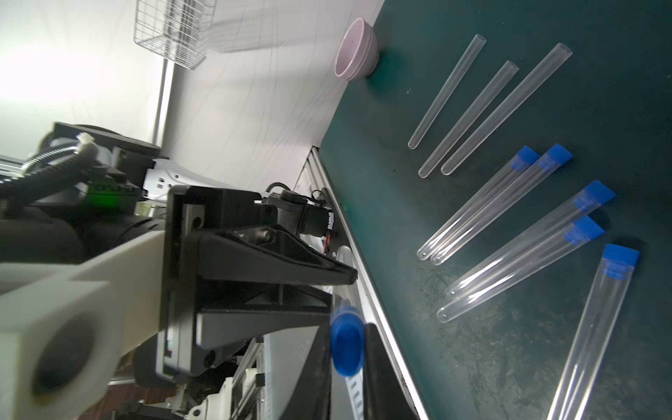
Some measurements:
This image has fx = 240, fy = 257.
Say which is nearer to the lens: the test tube at pixel (x=474, y=47) or the blue stopper at pixel (x=346, y=324). blue stopper
